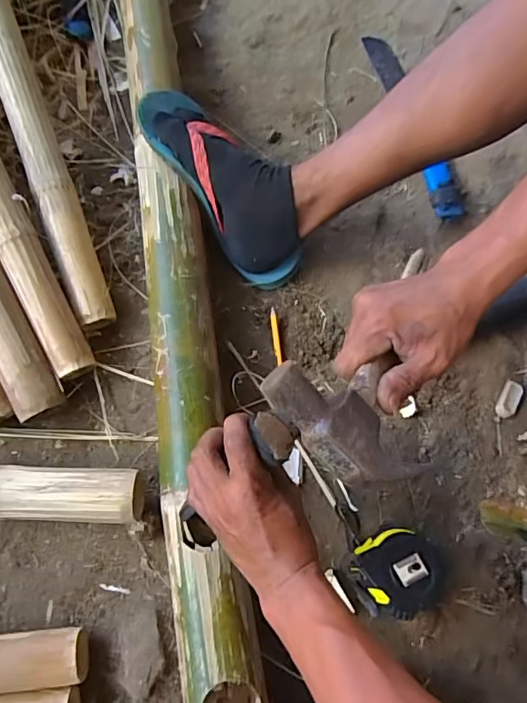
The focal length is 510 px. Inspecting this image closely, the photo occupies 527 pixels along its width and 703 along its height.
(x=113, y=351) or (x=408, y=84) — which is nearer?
(x=408, y=84)

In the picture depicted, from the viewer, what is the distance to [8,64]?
60.9cm

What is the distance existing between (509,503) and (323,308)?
301 millimetres

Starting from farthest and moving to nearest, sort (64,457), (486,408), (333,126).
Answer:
(333,126) > (486,408) > (64,457)

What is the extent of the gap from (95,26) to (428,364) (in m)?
0.781

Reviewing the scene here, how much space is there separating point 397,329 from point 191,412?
22.0 centimetres

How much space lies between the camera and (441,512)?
1.867 ft

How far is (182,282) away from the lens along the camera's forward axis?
21.76 inches

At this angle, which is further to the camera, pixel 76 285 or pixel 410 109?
pixel 76 285

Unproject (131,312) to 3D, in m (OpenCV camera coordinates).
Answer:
(-0.164, -0.047, 0.617)

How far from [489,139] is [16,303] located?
51.5 centimetres

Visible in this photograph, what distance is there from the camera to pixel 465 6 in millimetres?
905

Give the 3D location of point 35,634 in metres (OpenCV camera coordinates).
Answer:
(-0.214, 0.265, 0.450)

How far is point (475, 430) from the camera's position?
611 millimetres

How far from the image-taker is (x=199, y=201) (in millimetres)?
613

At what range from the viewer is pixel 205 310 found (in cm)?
55.0

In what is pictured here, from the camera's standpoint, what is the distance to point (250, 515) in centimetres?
37.0

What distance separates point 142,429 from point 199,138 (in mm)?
338

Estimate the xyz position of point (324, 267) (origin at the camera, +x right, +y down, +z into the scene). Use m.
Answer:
(0.077, -0.108, 0.671)

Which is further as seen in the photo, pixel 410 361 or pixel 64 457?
pixel 64 457

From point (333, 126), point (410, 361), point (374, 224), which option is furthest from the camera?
point (333, 126)

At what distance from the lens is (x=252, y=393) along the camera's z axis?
0.589 meters

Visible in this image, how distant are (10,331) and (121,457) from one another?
0.599ft
